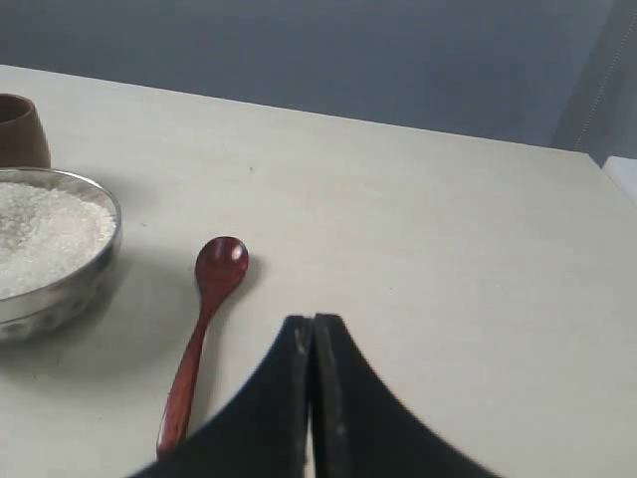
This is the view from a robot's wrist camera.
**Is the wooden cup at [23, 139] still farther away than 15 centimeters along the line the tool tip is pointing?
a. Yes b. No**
a. Yes

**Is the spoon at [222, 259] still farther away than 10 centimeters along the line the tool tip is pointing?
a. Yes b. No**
a. Yes

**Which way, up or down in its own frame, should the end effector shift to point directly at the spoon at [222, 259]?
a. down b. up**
a. down

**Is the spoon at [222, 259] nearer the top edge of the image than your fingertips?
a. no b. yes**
b. yes

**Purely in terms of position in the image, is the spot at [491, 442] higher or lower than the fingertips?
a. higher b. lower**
b. lower

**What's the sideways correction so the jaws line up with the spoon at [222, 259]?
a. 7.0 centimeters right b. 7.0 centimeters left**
b. 7.0 centimeters left

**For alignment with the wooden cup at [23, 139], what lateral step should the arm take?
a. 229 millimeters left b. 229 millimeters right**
a. 229 millimeters left

